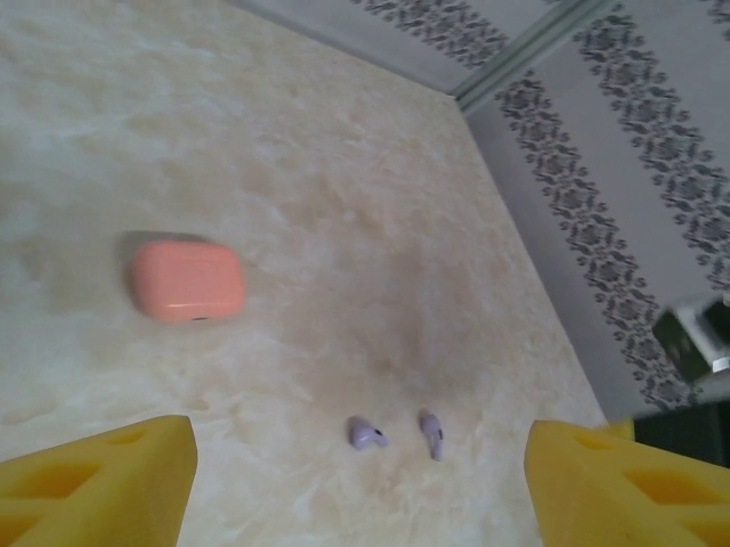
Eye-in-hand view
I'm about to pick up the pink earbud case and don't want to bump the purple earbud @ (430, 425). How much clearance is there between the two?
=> 0.171 meters
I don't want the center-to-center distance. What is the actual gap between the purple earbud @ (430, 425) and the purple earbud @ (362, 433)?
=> 0.046 meters
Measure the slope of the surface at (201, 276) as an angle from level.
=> 3°
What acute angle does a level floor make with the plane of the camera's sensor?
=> 52°
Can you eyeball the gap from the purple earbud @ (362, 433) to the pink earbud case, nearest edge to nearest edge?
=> 0.107 meters
